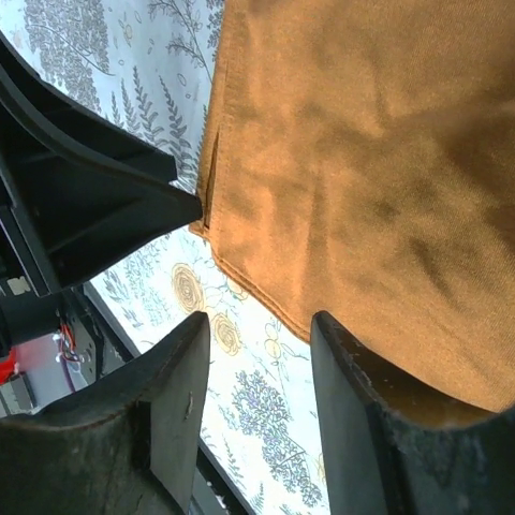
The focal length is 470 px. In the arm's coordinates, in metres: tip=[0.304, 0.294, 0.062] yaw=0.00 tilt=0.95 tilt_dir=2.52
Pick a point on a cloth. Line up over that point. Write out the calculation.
Cloth: pixel (455, 185)
Going straight down, the gripper lands at: (362, 275)
Error right in the image ~ 0.032 m
Error up in the image ~ 0.040 m
Image right, in the arm's axes = (cos(yaw), sin(yaw)) = (cos(0.00), sin(0.00)) = (1.000, 0.000)
Image up, in the arm's axes = (-sin(yaw), cos(yaw)) = (0.000, 1.000)
Move = error right * image right + error up * image up = 0.032 * (1.000, 0.000) + 0.040 * (0.000, 1.000) = (0.032, 0.040) m
Goal = tip + move = (0.304, 0.294) + (0.032, 0.040) = (0.336, 0.334) m
Length of the move = sqrt(0.032**2 + 0.040**2) = 0.051 m
Lined up already (within 0.02 m)? 0.051 >= 0.02, so no
